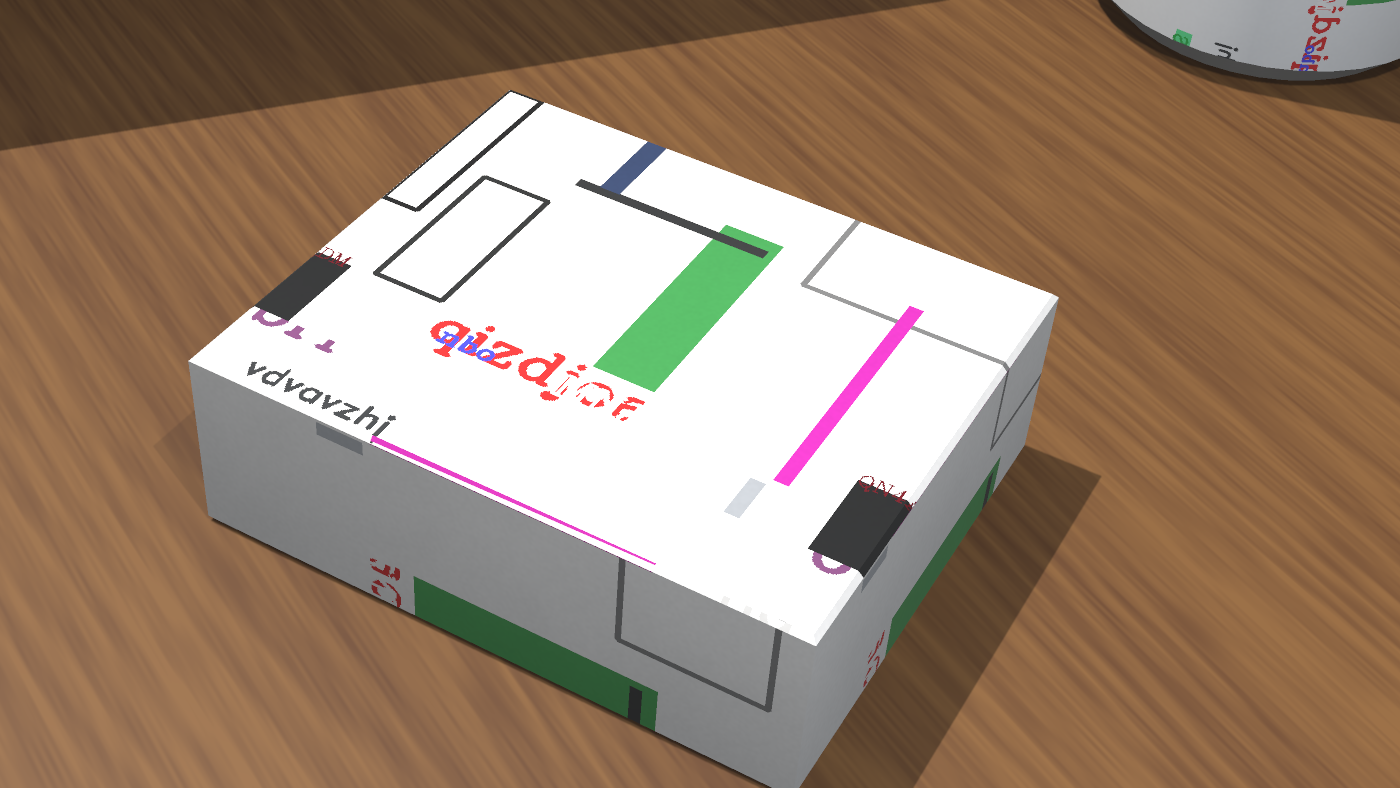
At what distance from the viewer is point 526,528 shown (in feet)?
0.849

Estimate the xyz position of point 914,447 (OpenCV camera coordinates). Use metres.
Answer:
(0.028, 0.007, 0.270)

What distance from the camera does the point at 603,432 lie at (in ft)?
0.880

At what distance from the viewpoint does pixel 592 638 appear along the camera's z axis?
26.5 centimetres

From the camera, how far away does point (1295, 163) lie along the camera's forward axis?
1.242 ft

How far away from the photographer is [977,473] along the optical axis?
0.292m

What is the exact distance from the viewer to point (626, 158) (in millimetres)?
314

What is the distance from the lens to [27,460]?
30.1 centimetres

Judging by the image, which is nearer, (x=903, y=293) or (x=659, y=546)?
(x=659, y=546)

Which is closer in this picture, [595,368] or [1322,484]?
[595,368]

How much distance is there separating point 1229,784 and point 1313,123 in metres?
0.162

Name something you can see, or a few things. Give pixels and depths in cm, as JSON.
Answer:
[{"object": "box", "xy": [628, 425], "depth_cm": 26.9}]

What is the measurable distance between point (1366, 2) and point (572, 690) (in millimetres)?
209

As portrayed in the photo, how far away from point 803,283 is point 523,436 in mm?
51

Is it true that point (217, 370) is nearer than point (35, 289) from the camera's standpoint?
Yes

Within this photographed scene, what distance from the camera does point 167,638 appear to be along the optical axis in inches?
10.92

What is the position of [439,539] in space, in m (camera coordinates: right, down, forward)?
(-0.034, 0.019, 0.269)

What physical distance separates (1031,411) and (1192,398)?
0.033 meters
